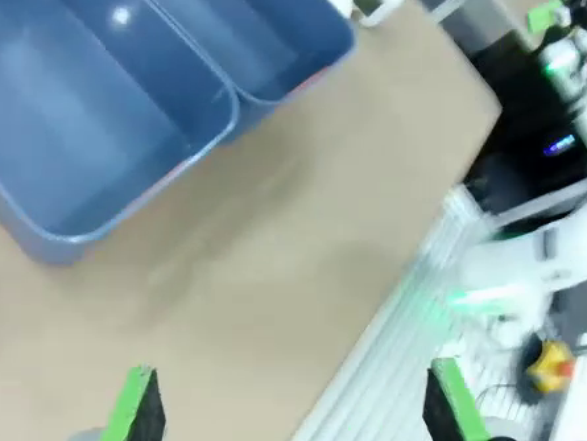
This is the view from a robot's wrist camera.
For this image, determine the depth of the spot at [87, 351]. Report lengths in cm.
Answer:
34.2 cm
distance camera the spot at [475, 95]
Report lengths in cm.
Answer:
82.1 cm
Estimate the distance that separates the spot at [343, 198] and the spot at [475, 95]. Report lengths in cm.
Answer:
44.3 cm
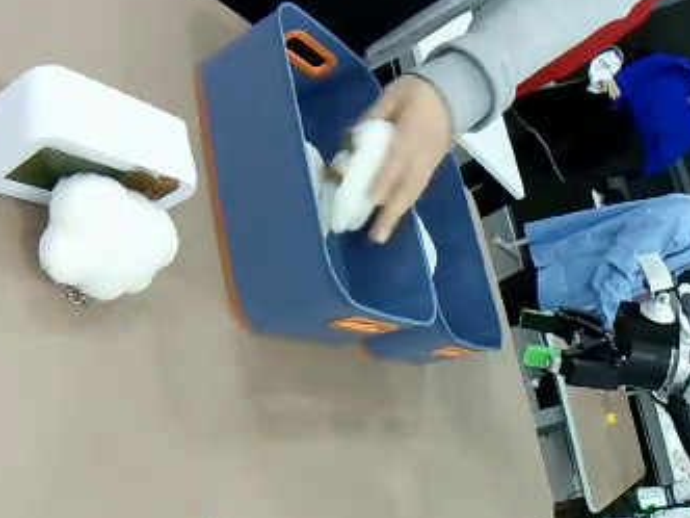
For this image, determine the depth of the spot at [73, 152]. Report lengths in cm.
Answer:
39.5 cm
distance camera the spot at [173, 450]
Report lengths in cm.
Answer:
47.2 cm
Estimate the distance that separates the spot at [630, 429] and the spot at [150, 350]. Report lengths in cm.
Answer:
243.7 cm
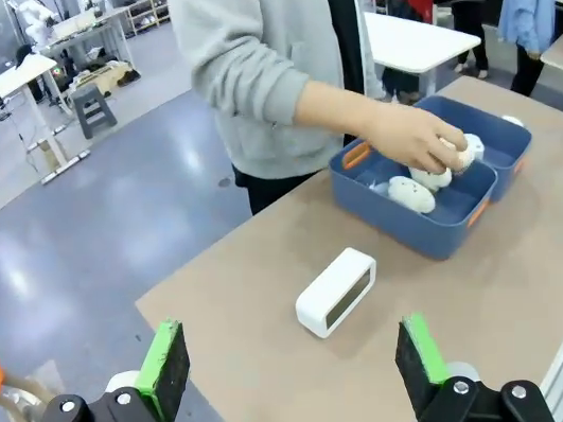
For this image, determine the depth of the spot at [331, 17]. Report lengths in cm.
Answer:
70.0 cm
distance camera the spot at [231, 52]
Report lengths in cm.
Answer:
57.1 cm
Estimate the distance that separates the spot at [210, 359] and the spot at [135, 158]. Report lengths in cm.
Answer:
252.0 cm
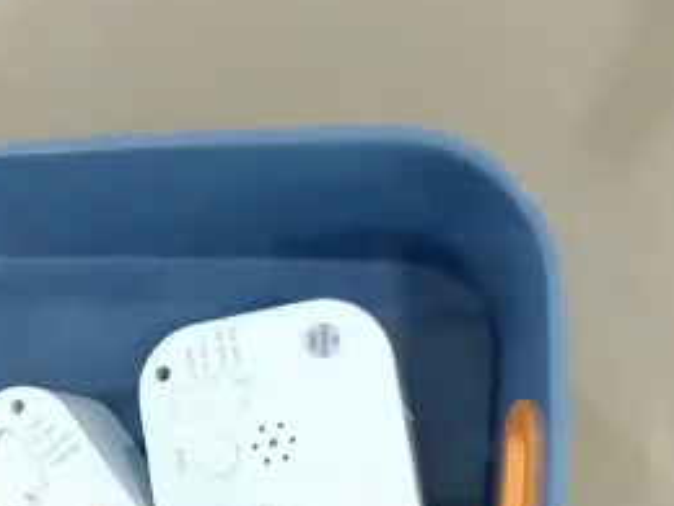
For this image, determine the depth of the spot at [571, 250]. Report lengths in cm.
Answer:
30.7 cm
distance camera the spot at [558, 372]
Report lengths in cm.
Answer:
20.3 cm
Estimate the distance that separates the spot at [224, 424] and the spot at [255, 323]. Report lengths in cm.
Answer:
2.7 cm
